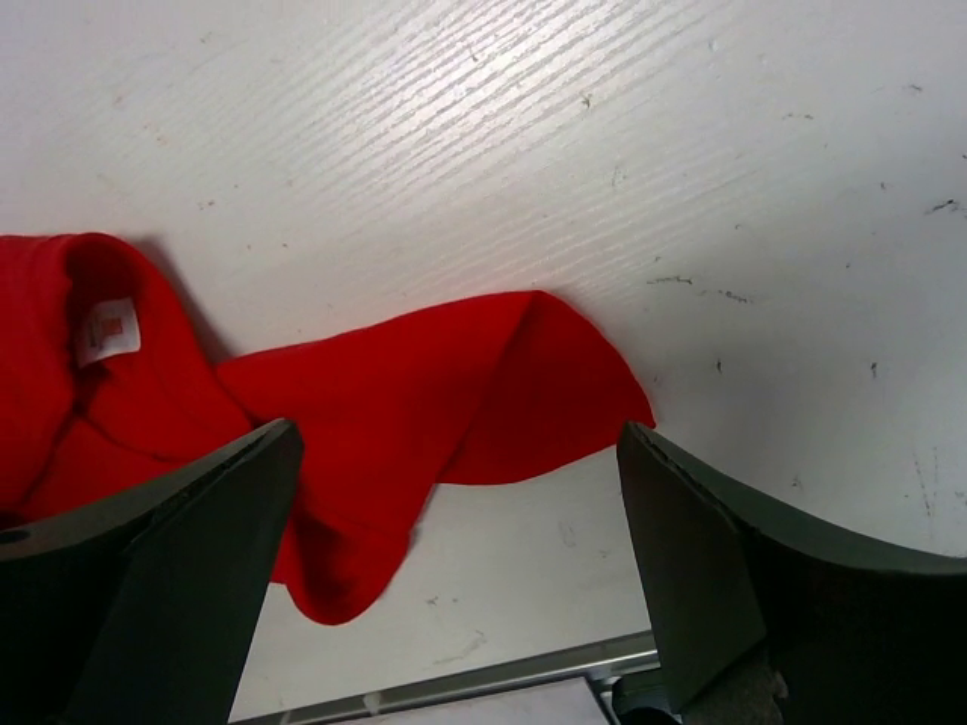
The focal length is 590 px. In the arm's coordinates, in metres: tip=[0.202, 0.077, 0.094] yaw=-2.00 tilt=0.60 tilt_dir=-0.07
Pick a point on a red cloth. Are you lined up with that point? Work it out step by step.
Red cloth: pixel (494, 388)
Going straight down, the gripper lands at: (514, 352)
Offset right in the image: about -0.007 m
Offset up in the image: about -0.015 m
Image right, in the arm's axes = (cos(yaw), sin(yaw)) = (cos(-2.00), sin(-2.00)) = (-0.416, -0.909)
Image up, in the arm's axes = (-sin(yaw), cos(yaw)) = (0.909, -0.416)
Move = offset right * image right + offset up * image up = -0.007 * (-0.416, -0.909) + (-0.015) * (0.909, -0.416) = (-0.011, 0.013) m
Goal = tip + move = (0.202, 0.077) + (-0.011, 0.013) = (0.191, 0.090) m
Distance to move = sqrt((-0.011)^2 + 0.013^2) = 0.017 m
Lined up (within 0.02 m)? 0.017 < 0.02, so yes
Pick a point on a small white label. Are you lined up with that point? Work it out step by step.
Small white label: pixel (109, 333)
Going straight down, the gripper lands at: (514, 352)
Offset right in the image: about -0.181 m
Offset up in the image: about -0.006 m (measured in the arm's xy plane; from this camera angle, the point appears above the landing spot)
Image right, in the arm's axes = (cos(yaw), sin(yaw)) = (cos(-2.00), sin(-2.00)) = (-0.416, -0.909)
Image up, in the arm's axes = (-sin(yaw), cos(yaw)) = (0.909, -0.416)
Move = offset right * image right + offset up * image up = -0.181 * (-0.416, -0.909) + (-0.006) * (0.909, -0.416) = (0.070, 0.167) m
Goal = tip + move = (0.202, 0.077) + (0.070, 0.167) = (0.272, 0.244) m
Distance to move = sqrt(0.070^2 + 0.167^2) = 0.181 m
Lined up (within 0.02 m)? 0.181 >= 0.02, so no
